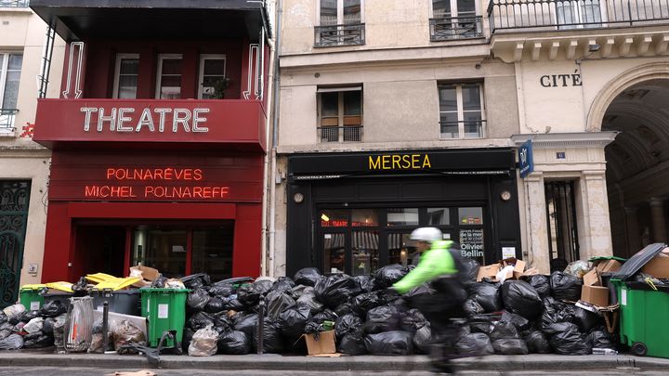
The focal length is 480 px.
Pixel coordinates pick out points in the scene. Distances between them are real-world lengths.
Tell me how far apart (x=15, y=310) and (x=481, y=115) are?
11300 mm

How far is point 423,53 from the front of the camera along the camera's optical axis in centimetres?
1244

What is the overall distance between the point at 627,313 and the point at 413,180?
19.0ft

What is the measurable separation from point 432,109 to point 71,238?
9693 mm

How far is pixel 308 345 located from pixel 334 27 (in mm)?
8805

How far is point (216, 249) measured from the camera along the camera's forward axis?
12.5 metres

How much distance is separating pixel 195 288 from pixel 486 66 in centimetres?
893

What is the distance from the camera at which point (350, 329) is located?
25.9 ft

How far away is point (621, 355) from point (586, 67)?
24.6 feet

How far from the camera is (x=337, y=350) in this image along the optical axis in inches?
308

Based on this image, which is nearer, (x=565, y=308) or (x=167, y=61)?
(x=565, y=308)

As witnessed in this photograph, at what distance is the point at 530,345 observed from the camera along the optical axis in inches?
304

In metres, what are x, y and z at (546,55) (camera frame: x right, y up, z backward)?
(5.36, 3.35, -12.03)

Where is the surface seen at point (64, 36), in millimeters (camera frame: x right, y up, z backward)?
(-7099, 3983, -12539)

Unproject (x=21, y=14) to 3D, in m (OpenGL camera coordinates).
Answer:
(-8.67, 4.82, -13.22)

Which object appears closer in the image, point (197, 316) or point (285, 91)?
point (197, 316)

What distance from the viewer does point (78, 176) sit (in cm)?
1199

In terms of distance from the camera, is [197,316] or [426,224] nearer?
[197,316]

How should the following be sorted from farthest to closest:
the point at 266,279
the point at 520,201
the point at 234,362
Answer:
the point at 520,201 > the point at 266,279 > the point at 234,362

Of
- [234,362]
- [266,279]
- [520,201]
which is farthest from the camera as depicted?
[520,201]

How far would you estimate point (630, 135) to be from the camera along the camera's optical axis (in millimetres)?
15539

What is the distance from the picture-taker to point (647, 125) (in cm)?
1459

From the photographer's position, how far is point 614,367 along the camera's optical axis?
7.03 m
